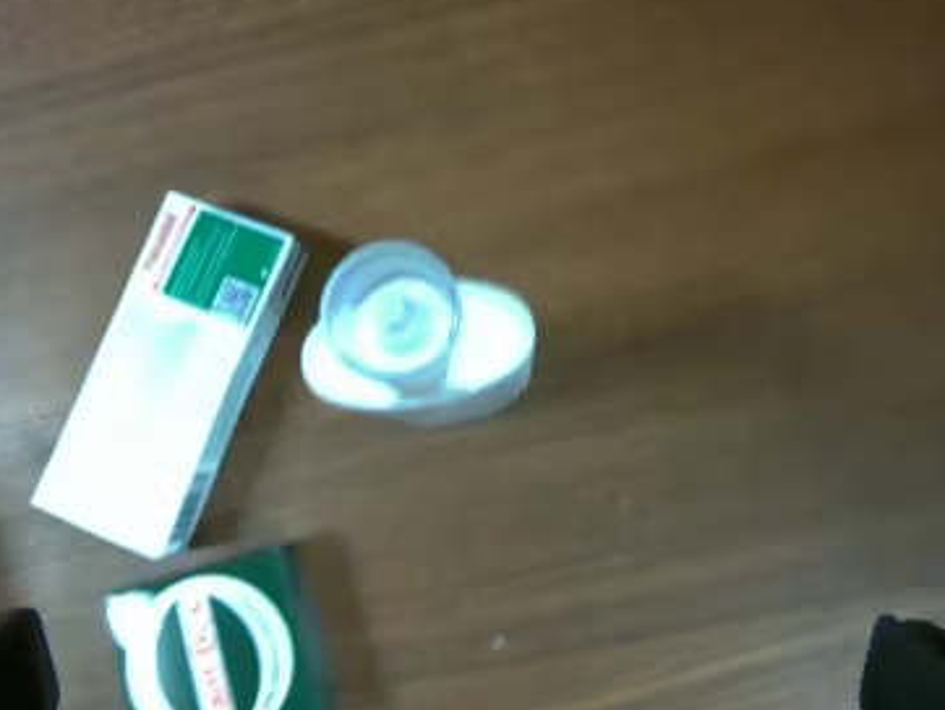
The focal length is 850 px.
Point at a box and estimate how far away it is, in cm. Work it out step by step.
Pixel: (217, 267)
Edges: (103, 535), (243, 217)
Size in the image = √((243 - 103)² + (535 - 217)²) = 347 px
Physical size ≈ 11.9 cm
Distance = focal length · physical size / size in the image = 850 · 11.9 / 347 = 29.1 cm
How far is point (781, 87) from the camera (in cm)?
32.5
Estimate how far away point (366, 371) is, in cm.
18.0
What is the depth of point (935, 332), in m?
0.309
